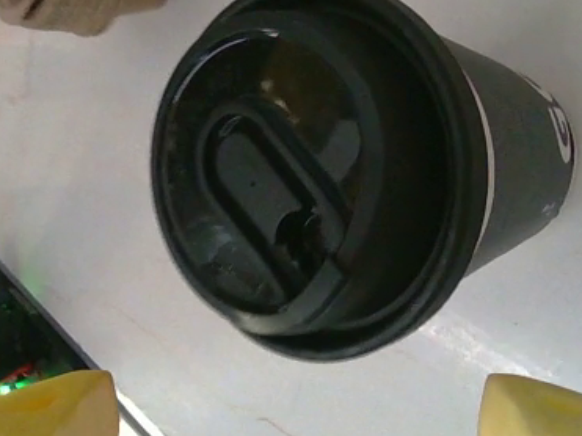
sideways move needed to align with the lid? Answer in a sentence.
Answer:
The sideways correction needed to align the end effector with the lid is 0.004 metres to the right.
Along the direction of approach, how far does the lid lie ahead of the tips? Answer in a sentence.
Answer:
Measured along the approach axis, the fingertips are short of the lid by 0.042 metres.
